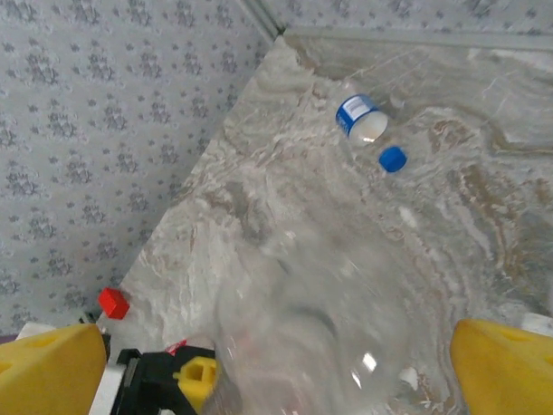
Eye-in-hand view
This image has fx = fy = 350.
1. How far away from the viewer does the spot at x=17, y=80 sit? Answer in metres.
0.518 metres
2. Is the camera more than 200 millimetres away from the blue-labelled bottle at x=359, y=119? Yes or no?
yes
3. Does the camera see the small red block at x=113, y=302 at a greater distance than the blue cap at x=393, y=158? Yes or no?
yes
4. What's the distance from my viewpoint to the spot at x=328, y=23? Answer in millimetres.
666 millimetres
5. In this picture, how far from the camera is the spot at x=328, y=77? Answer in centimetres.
60.4 centimetres
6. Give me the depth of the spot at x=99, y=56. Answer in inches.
22.8 inches
